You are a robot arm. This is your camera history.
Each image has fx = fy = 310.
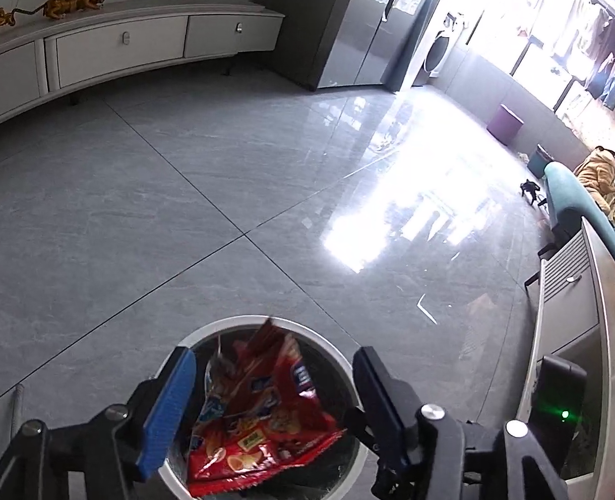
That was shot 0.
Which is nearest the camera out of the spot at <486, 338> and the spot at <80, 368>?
spot at <80, 368>

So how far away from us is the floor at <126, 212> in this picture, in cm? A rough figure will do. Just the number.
71

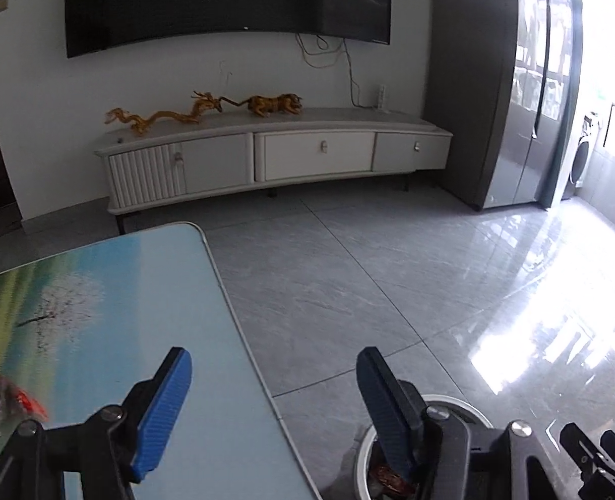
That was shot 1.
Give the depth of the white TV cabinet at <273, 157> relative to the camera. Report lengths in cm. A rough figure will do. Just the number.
131

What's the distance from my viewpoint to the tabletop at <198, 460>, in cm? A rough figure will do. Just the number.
17

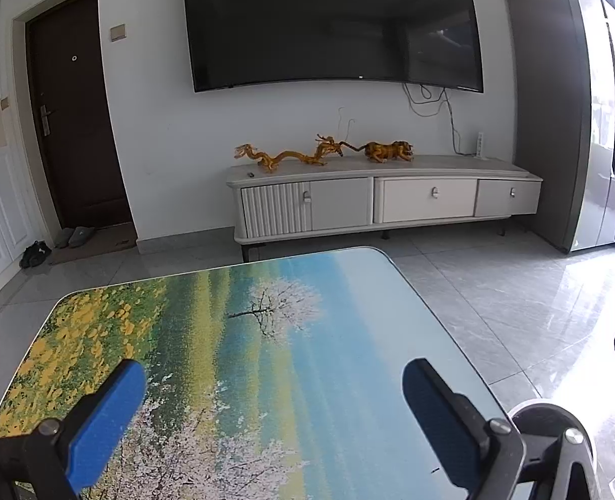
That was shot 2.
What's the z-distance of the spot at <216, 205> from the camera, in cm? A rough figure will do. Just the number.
157

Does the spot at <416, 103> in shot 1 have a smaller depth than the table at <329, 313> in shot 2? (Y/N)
N

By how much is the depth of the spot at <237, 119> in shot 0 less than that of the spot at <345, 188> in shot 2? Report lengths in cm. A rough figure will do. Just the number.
21

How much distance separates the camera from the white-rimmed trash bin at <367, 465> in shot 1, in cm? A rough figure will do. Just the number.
34

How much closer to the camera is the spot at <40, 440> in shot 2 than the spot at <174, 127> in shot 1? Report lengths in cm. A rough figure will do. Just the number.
108

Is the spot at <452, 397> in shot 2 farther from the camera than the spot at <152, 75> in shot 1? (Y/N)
N

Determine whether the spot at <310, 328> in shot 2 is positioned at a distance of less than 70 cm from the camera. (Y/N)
Y

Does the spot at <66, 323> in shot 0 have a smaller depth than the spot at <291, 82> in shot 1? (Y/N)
Y

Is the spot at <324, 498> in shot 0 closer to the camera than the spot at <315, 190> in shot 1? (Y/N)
Y

